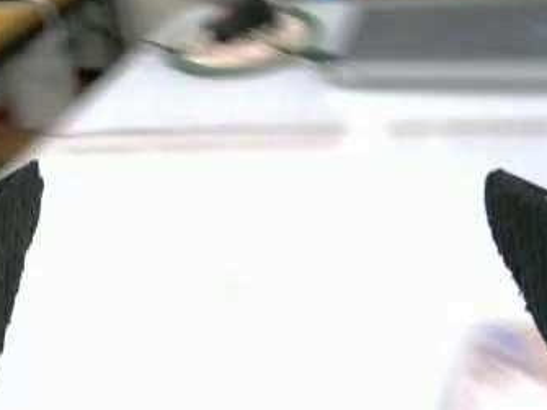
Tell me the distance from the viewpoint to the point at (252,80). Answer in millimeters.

Approximately 611 millimeters.

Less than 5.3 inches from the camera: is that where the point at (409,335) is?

No.

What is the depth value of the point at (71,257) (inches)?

Approximately 16 inches.

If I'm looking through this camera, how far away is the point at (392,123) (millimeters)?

Approximately 503 millimeters.

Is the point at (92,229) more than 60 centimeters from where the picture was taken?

No.

